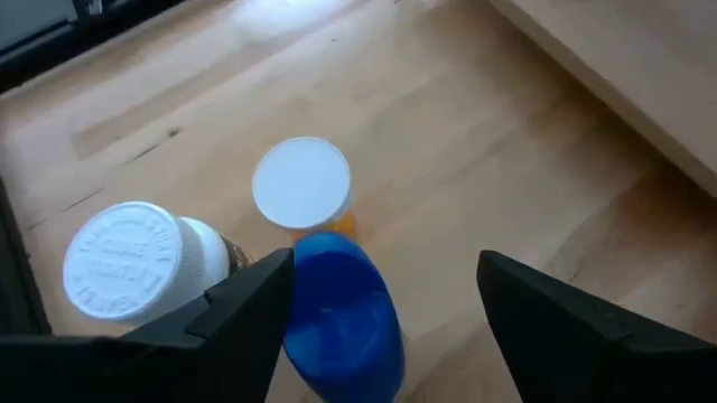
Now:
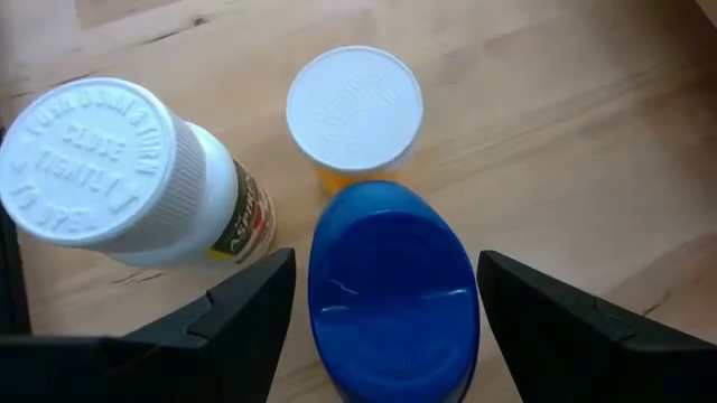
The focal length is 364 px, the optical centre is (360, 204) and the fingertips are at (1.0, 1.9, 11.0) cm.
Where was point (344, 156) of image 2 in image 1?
[299, 218]
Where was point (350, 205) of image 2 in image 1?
[301, 250]
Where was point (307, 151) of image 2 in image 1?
[273, 220]
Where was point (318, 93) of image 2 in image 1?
[273, 178]
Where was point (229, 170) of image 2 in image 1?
[219, 244]
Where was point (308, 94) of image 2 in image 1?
[266, 180]
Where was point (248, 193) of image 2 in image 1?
[237, 259]
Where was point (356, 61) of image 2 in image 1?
[298, 149]
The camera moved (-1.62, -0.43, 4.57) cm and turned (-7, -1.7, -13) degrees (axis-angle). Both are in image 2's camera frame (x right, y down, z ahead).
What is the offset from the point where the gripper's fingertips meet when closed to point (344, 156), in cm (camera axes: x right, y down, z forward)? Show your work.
In image 1: (299, 218)
Lens distortion: small
Without the rotation = (299, 218) rotated by (7, 1.7, 13) degrees = (313, 161)
Disparity in x = 313 − 344 = -31 px
Pixels from centre = 313 − 360 = -47 px
Depth = (focal length × move right − pixels from centre × move ahead) ÷ disparity = (364 × (-1.62) − (-47) × 4.57) ÷ (-31) = (-589.68 − (-214.79)) ÷ (-31) = -374.89 ÷ (-31) = 12.1 cm
Right of the camera = (x − centre x) × depth ÷ focal length = (344 − 360) × 12.1 ÷ 364 = -0.5 cm
Down from the camera = (y − centre y) × depth ÷ focal length = (156 − 204) × 12.1 ÷ 364 = -1.6 cm
Offset = (right, down, depth) − fingertips = (-0.5, -1.6, 12.1) − (1.0, 1.9, 11.0) = (-1.5, -3.5, 1.1) cm
Between the fingers? no
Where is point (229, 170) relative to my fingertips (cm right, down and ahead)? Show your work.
In image 1: (219, 244)
Lens distortion: small
Without the rotation = (219, 244) rotated by (7, 1.7, 13) degrees = (231, 168)
Disparity in x = 231 − 229 = 2 px, too small to triangulate
Depth ≈ 11.6 cm
Right of the camera = (x − centre x) × depth ÷ focal length = (229 − 360) × 11.6 ÷ 364 = -4.2 cm
Down from the camera = (y − centre y) × depth ÷ focal length = (170 − 204) × 11.6 ÷ 364 = -1.1 cm
Offset = (right, down, depth) − fingertips = (-4.2, -1.1, 11.6) − (1.0, 1.9, 11.0) = (-5.2, -3.0, 0.6) cm
Between the fingers? no
